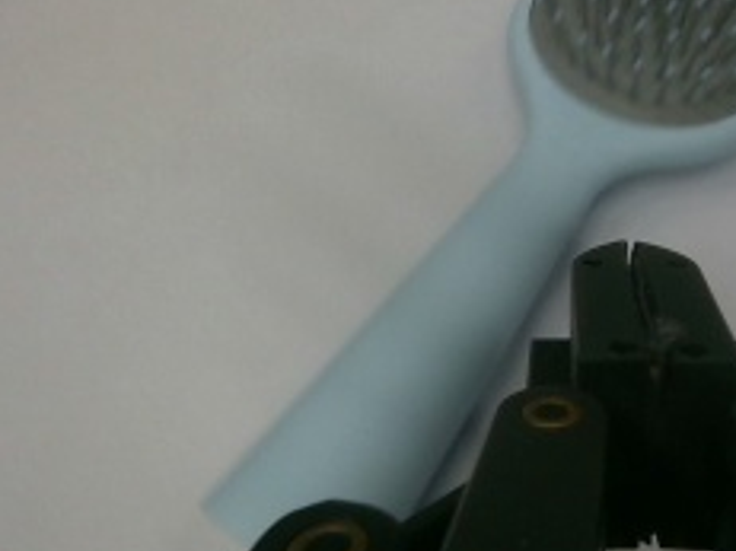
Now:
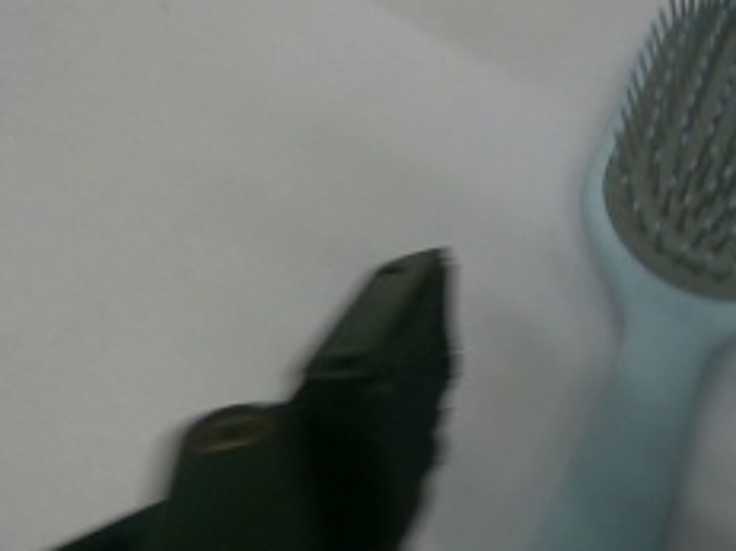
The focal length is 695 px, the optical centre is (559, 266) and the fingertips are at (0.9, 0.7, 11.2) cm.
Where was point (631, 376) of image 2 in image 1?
[522, 173]
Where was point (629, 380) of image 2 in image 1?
[519, 176]
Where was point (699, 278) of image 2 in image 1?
[616, 95]
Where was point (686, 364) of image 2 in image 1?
[580, 174]
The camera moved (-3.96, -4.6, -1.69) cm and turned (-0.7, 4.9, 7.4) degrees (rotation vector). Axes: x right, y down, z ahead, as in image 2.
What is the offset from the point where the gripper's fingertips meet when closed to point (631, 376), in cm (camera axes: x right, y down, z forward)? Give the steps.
Match in image 1: (522, 173)
Lens distortion: small
Corrected for the turn = (522, 173) rotated by (0.7, -4.9, -7.4) degrees = (450, 173)
Parallax in y = 173 − 376 = -203 px
Pixels from centre = 173 − 266 = -93 px
Depth = (focal length × move down − pixels from centre × move ahead) / parallax = (695 × (-4.6) − (-93) × (-1.69)) / (-203) = (-3197 − 157.17) / (-203) = -3354.17 / (-203) = 16.5 cm
Right of the camera = (x − centre x) × depth / focal length = (631 − 559) × 16.5 / 695 = 1.7 cm
Down from the camera = (y − centre y) × depth / focal length = (376 − 266) × 16.5 / 695 = 2.6 cm
From the fingertips = (right, down, depth) − fingertips = (1.7, 2.6, 16.5) − (0.9, 0.7, 11.2) = (0.8, 1.9, 5.3) cm
Between the fingers? no
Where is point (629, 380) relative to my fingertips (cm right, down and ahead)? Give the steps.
Match in image 1: (519, 176)
Lens distortion: small
Corrected for the turn = (519, 176) rotated by (0.7, -4.9, -7.4) degrees = (447, 176)
Parallax in y = 176 − 380 = -204 px
Pixels from centre = 176 − 266 = -90 px
Depth = (focal length × move down − pixels from centre × move ahead) / parallax = (695 × (-4.6) − (-90) × (-1.69)) / (-204) = (-3197 − 152.1) / (-204) = -3349.1 / (-204) = 16.4 cm
Right of the camera = (x − centre x) × depth / focal length = (629 − 559) × 16.4 / 695 = 1.7 cm
Down from the camera = (y − centre y) × depth / focal length = (380 − 266) × 16.4 / 695 = 2.7 cm
From the fingertips = (right, down, depth) − fingertips = (1.7, 2.7, 16.4) − (0.9, 0.7, 11.2) = (0.8, 2.0, 5.2) cm
Between the fingers? no
